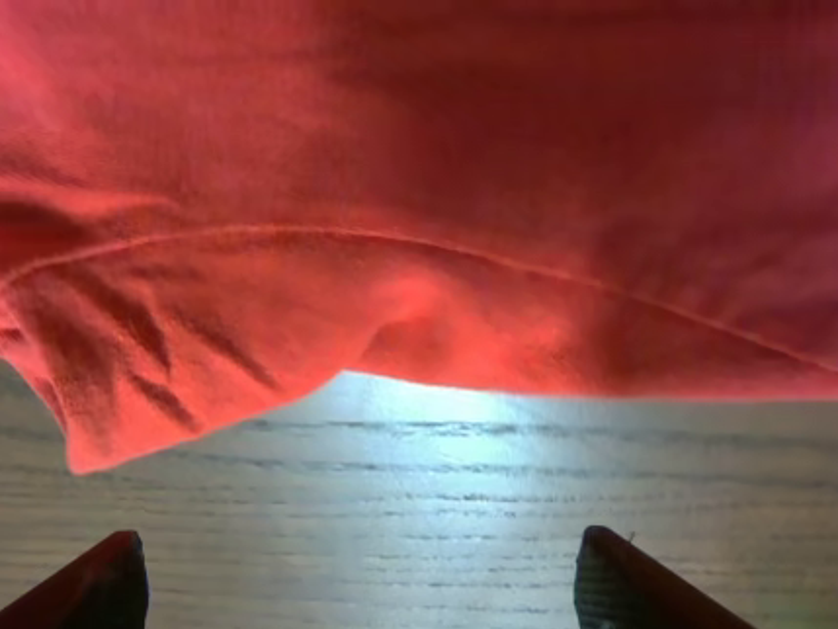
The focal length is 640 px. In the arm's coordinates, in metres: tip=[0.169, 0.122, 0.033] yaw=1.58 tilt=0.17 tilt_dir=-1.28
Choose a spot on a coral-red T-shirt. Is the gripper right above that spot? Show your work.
Coral-red T-shirt: at (420, 196)
Spot straight below the gripper: (394, 405)
Error right in the picture ≈ 0.004 m
Error up in the picture ≈ 0.049 m
Picture right, in the arm's axes = (cos(yaw), sin(yaw)) = (cos(1.58), sin(1.58)) = (-0.009, 1.000)
Picture up, in the arm's axes = (-sin(yaw), cos(yaw)) = (-1.000, -0.009)
Move = error right × picture right + error up × picture up = 0.004 × (-0.009, 1.000) + 0.049 × (-1.000, -0.009) = (-0.049, 0.004) m
Target = tip + move = (0.169, 0.122) + (-0.049, 0.004) = (0.120, 0.126) m
Length of the move = √((-0.049)² + 0.004²) = 0.049 m
Lined up (within 0.02 m)? 0.049 ≥ 0.02, so no
